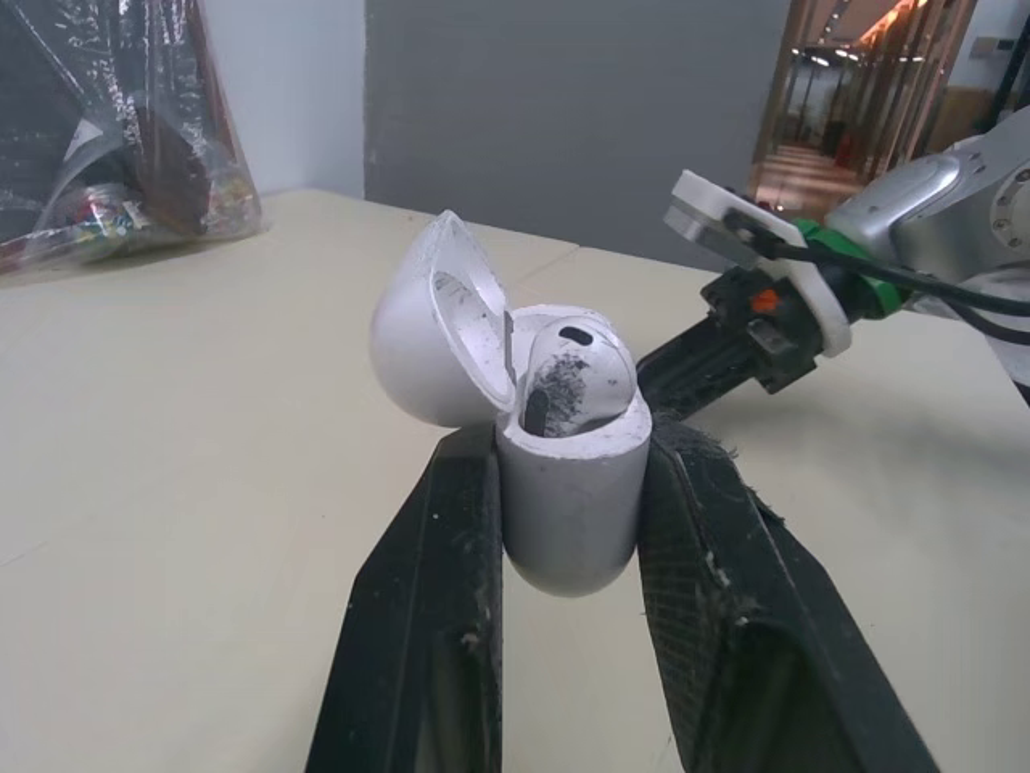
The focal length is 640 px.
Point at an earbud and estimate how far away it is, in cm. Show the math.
Location: (581, 374)
Edge pixels: (579, 318), (579, 434)
Apparent span = 434 - 318 = 116 px
True span ≈ 1.6 cm
Distance = focal length · true span / apparent span = 640 · 1.6 / 116 = 8.8 cm
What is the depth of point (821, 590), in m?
0.062
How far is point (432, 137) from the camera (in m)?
0.841
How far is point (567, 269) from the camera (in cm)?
61.6
